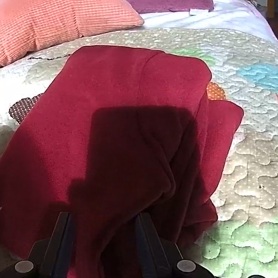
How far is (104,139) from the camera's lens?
185 mm

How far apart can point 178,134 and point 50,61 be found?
1.196ft

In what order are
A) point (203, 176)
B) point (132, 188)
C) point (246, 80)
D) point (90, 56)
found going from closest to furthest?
1. point (132, 188)
2. point (203, 176)
3. point (90, 56)
4. point (246, 80)

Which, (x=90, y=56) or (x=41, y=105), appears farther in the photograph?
(x=90, y=56)

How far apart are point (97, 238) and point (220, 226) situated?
0.10m

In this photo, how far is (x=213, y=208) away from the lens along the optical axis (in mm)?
186

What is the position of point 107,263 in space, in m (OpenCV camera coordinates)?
(-0.018, 0.078, 0.137)

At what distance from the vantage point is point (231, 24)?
0.50m

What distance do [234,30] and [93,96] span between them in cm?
39.5

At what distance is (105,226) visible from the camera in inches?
5.51

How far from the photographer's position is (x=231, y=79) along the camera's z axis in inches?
12.73

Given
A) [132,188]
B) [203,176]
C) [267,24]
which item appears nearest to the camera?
[132,188]

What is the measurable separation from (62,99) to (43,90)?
0.18 m

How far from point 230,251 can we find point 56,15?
51.8 centimetres

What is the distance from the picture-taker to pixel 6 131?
1.034 ft

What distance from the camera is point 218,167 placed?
0.656 ft

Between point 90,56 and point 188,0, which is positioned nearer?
point 90,56

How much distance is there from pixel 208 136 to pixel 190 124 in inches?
1.06

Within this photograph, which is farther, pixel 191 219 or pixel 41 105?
pixel 41 105

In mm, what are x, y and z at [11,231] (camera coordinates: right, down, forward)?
(-99, 73, 162)

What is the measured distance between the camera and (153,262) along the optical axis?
7.9 centimetres

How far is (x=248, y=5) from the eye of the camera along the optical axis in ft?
2.16

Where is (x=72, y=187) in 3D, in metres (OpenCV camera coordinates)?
(-0.048, 0.035, 0.170)
